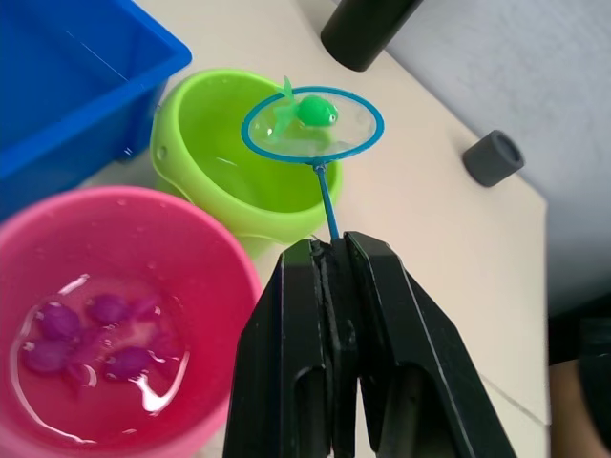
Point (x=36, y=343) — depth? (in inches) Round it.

7

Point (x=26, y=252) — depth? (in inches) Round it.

6

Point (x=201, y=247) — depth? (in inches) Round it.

7

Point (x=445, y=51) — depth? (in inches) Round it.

22

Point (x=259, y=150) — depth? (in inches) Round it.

7

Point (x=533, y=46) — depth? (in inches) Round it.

20

